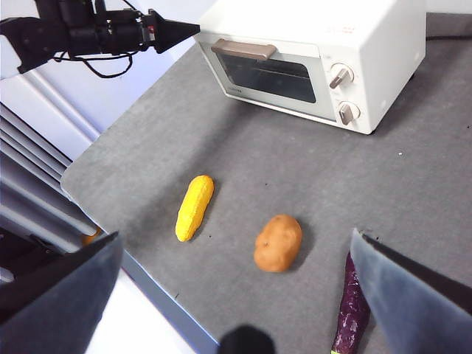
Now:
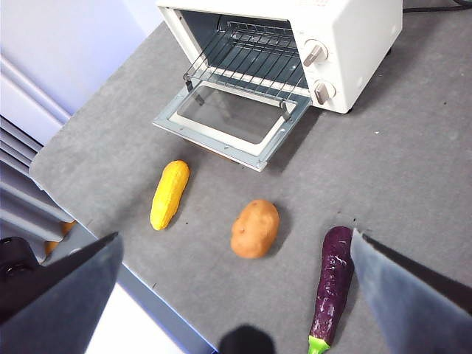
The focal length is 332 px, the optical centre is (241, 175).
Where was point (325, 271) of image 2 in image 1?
[348, 287]
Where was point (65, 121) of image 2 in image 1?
[93, 137]
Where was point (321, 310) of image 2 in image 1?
[344, 325]
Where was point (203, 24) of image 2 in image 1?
hidden
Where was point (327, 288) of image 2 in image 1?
[350, 304]
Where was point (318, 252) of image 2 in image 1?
[341, 269]
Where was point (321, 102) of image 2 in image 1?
[345, 123]
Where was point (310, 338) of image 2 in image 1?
[332, 353]
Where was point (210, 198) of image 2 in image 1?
[234, 213]
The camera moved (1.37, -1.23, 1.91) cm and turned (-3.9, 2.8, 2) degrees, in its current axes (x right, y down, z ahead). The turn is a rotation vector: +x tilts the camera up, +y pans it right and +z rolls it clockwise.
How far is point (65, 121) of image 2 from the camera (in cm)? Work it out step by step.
In image 1: (93, 137)
Lens distortion: small
Without the rotation = (93, 137) rotated by (3.9, -2.8, -2) degrees = (70, 118)
Shift in x = 70 - 65 = 5 px, too small to triangulate
Depth by eye ≈ 149.3 cm
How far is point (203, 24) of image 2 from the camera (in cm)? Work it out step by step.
In image 1: hidden, so can't triangulate
Depth by eye ≈ 67.4 cm
